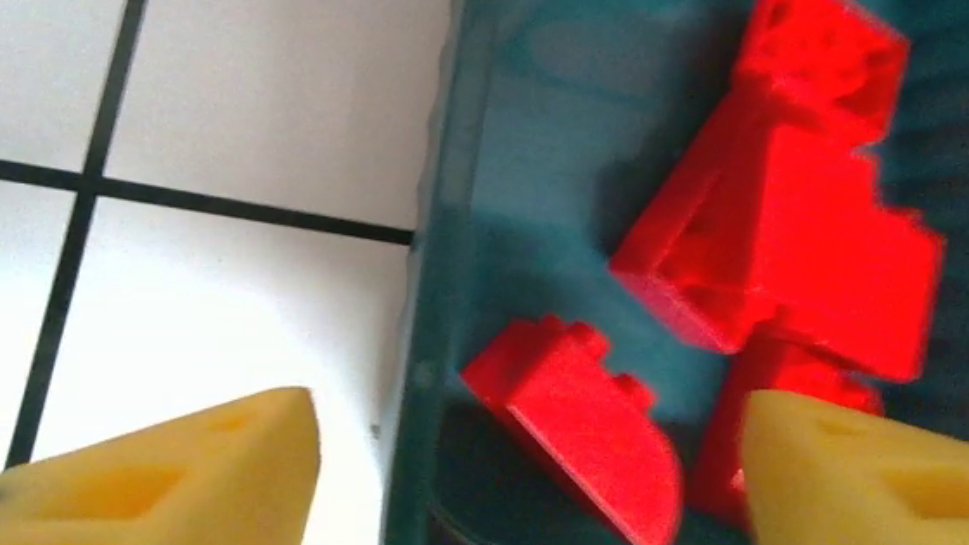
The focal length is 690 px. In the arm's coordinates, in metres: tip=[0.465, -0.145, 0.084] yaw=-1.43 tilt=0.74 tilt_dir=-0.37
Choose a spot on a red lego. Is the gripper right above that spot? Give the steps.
Red lego: pixel (540, 378)
Going straight down, the gripper lands at: (403, 368)
Error right in the picture ~ 0.018 m
Error up in the picture ~ 0.001 m
Picture right, in the arm's axes = (cos(yaw), sin(yaw)) = (cos(-1.43), sin(-1.43)) = (0.140, -0.990)
Picture up, in the arm's axes = (-sin(yaw), cos(yaw)) = (0.990, 0.140)
Move = error right * picture right + error up * picture up = 0.018 * (0.140, -0.990) + 0.001 * (0.990, 0.140) = (0.004, -0.018) m
New position = tip + move = (0.465, -0.145) + (0.004, -0.018) = (0.469, -0.163) m
Length of the move = sqrt(0.004**2 + (-0.018)**2) = 0.018 m
Lined up (within 0.02 m)? 0.018 < 0.02, so yes
